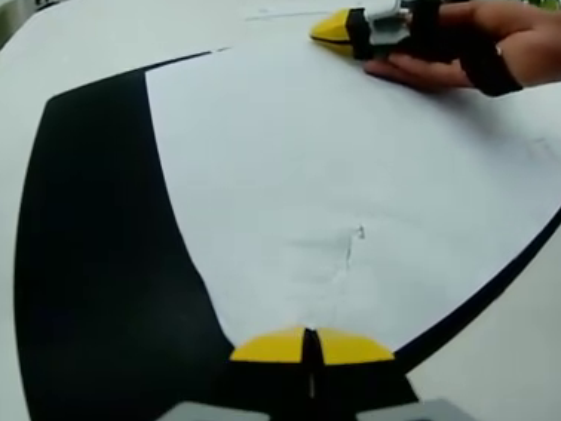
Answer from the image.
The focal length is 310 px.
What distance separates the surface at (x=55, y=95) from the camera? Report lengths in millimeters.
245 mm from the camera.
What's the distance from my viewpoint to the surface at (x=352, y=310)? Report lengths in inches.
Depth: 5.1 in.
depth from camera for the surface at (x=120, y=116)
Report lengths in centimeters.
The camera is 21.9 cm from the surface at (x=120, y=116).
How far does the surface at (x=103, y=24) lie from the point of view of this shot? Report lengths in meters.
About 0.386 m.
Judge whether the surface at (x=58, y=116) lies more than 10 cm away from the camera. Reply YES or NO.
YES
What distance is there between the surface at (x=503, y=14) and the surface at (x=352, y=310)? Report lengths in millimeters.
The distance is about 225 mm.
